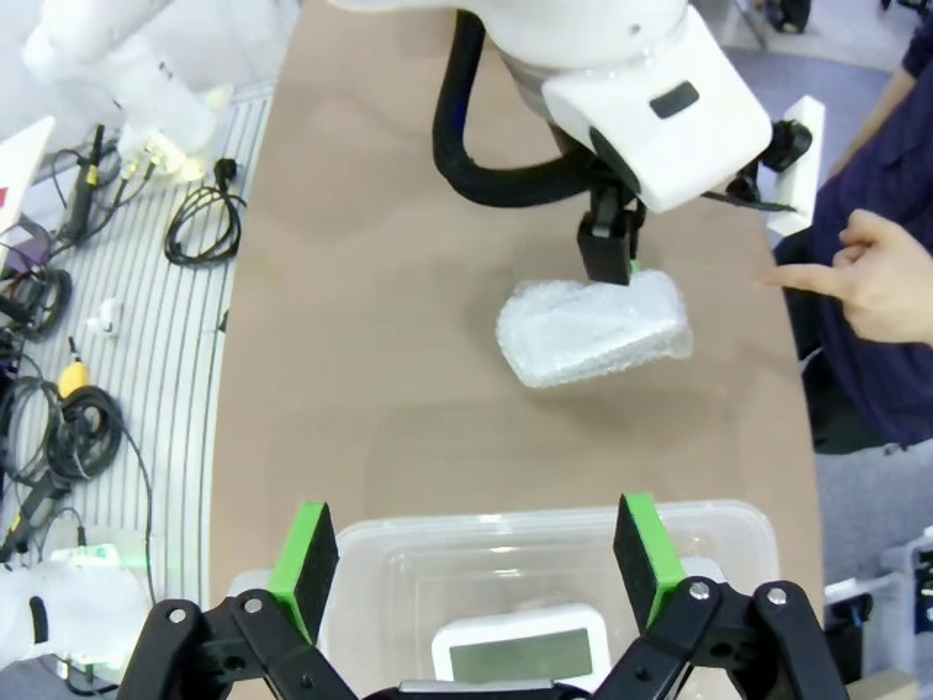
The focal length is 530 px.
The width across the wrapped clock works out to 75 mm.
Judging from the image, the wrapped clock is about 157 mm long.
